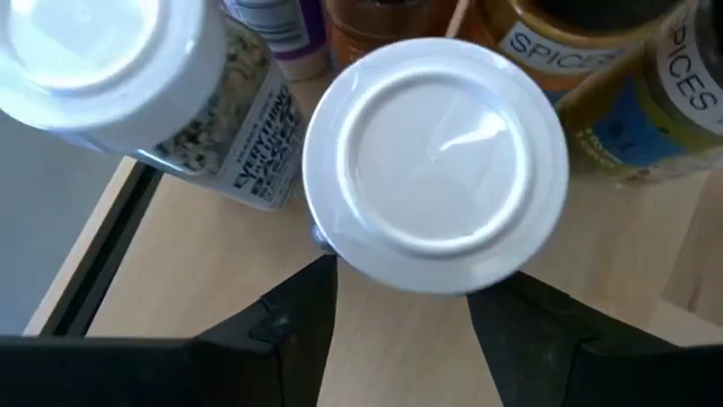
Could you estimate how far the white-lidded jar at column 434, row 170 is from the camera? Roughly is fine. roughly 58 mm
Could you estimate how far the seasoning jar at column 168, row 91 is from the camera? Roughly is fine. roughly 64 mm
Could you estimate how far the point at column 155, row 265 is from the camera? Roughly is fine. roughly 165 mm
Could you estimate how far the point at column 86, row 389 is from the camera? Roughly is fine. roughly 36 mm
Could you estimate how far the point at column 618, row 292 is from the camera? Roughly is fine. roughly 204 mm
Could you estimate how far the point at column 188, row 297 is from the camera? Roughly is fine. roughly 163 mm
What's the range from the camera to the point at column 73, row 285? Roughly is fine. roughly 182 mm
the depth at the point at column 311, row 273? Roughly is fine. roughly 90 mm
